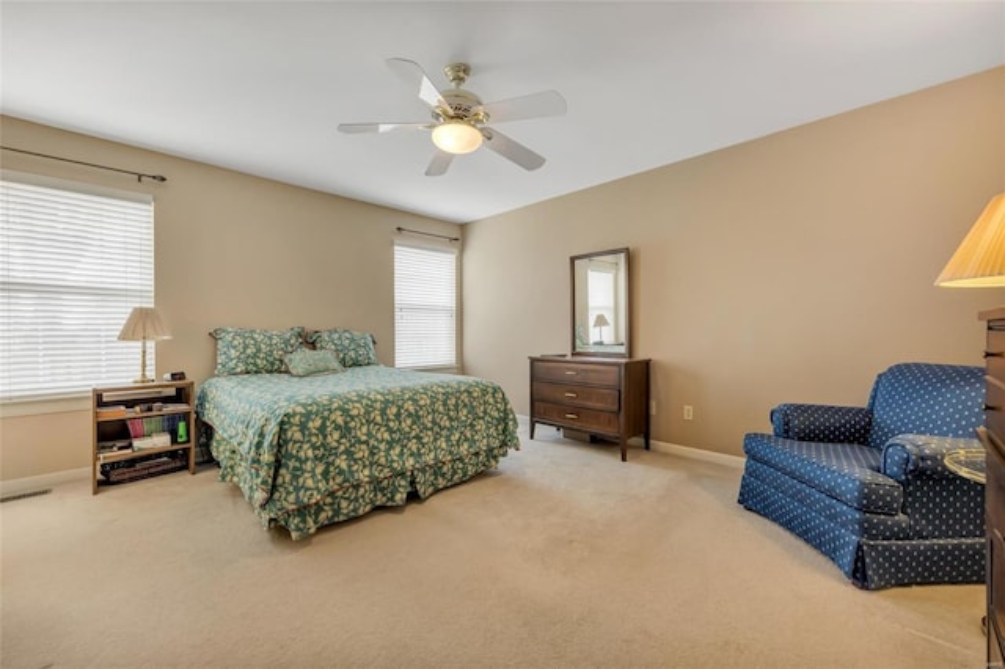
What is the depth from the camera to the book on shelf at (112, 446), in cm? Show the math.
Opposite edges: (98, 448), (131, 444)
True span across the line of sight ≈ 23.9 cm
Span in the image = √((131 − 98)² + (448 − 444)²) = 33 px
Focal length ≈ 420 px
Depth = focal length × true span / span in the image = 420 × 23.9 / 33 = 304.2 cm
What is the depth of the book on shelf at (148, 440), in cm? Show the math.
Opposite edges: (131, 444), (171, 438)
True span across the line of sight ≈ 29.4 cm
Span in the image = √((171 − 131)² + (444 − 438)²) = 40 px
Depth = focal length × true span / span in the image = 420 × 29.4 / 40 = 308.7 cm
